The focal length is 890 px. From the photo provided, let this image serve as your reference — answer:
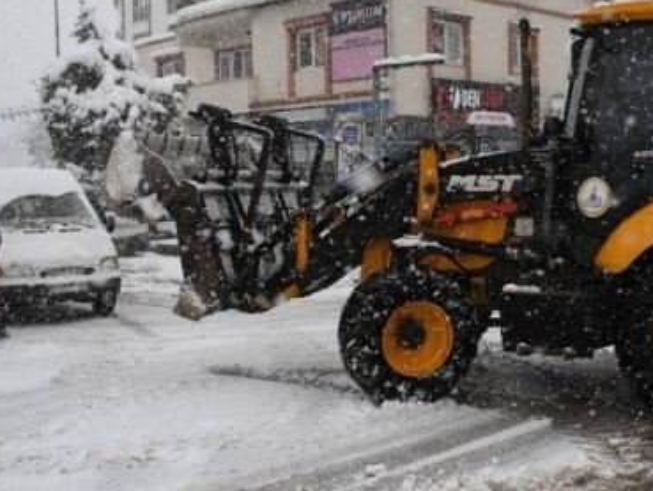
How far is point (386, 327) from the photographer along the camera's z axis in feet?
20.4

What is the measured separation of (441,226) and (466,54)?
19.6 m

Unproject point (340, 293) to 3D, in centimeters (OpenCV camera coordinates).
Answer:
(23, 73, 1358)

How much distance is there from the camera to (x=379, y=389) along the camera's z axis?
627cm

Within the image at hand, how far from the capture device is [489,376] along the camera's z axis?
23.6 ft

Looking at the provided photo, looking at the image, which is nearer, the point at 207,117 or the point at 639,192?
the point at 639,192

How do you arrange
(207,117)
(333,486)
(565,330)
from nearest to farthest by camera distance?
(333,486), (565,330), (207,117)

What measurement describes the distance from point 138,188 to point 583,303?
12.8 feet

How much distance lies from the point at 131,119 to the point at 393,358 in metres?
15.2

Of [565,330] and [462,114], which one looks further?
[462,114]

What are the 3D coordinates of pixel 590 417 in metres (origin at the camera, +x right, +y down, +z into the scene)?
(1.81, 1.18, 5.92)

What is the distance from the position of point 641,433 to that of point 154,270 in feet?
42.1

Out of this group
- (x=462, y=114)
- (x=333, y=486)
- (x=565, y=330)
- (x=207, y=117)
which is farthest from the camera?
(x=462, y=114)

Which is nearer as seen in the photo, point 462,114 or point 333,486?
point 333,486

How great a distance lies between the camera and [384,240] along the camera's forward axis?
6.80 m

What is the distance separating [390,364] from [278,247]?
1.44 meters

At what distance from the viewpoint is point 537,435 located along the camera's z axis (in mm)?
5580

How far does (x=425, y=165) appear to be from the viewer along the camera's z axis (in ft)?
21.0

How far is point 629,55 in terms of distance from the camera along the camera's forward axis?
5.65m

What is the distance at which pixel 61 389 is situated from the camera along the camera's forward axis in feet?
25.1

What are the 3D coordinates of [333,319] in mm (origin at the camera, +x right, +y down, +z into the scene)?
(94, 895, 10736)

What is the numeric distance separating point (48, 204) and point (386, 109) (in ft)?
41.0

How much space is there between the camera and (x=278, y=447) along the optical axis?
5634mm
